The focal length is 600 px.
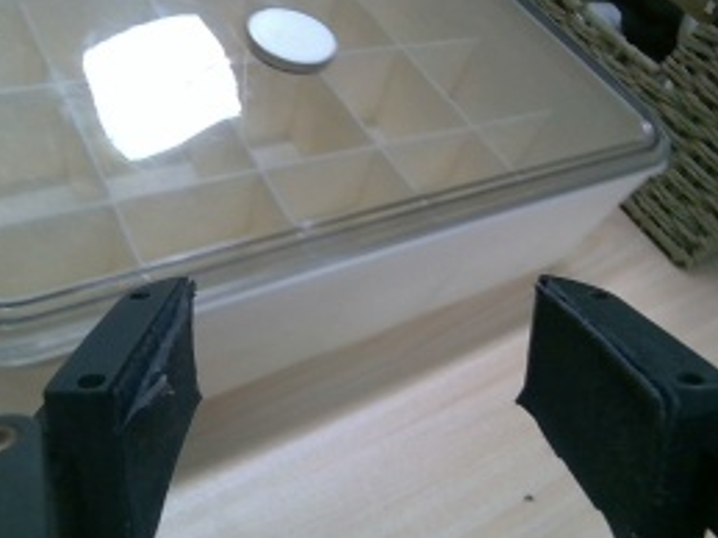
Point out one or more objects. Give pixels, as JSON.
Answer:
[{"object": "box", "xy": [134, 126]}]

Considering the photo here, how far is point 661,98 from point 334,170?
0.203 meters

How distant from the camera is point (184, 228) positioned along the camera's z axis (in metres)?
0.231

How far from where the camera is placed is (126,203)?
204 millimetres

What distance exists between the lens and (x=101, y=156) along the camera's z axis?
21.2 centimetres

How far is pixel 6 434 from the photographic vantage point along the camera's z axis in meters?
0.064

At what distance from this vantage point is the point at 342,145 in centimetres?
27.8

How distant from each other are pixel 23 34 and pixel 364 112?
17.5 centimetres

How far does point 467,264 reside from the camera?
24.3 centimetres

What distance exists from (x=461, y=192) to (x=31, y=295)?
0.437ft

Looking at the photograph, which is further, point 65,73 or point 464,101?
point 464,101

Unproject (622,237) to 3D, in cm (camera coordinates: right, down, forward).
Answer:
(15.0, -1.8, 36.0)

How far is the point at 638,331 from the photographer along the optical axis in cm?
8.4

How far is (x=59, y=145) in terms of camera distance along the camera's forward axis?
0.743 feet

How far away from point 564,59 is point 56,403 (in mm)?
303

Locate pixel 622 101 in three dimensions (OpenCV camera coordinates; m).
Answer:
(0.121, -0.077, 0.290)

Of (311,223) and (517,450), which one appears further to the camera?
(517,450)
